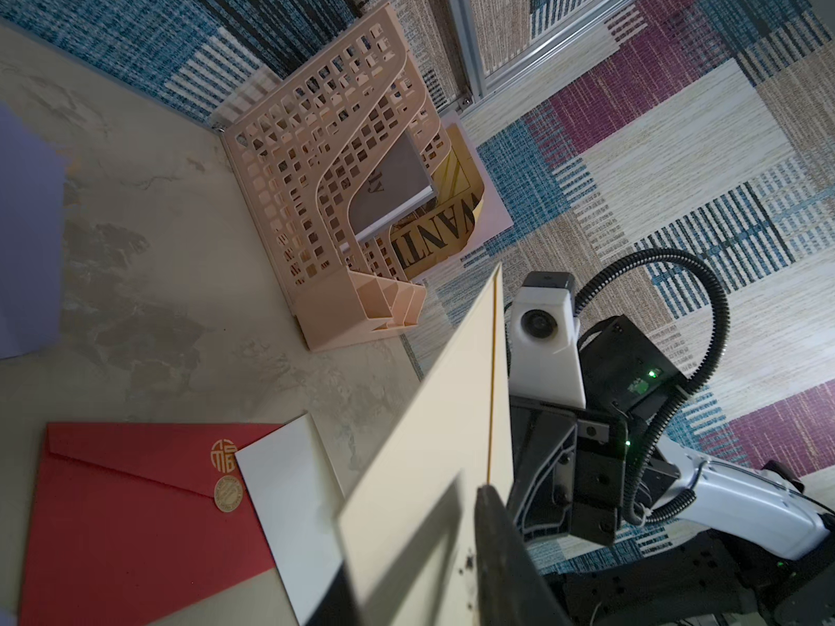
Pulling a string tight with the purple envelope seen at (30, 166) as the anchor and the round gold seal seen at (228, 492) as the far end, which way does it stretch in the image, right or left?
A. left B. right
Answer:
B. right
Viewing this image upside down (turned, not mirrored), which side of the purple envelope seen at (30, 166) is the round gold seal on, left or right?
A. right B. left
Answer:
B. left
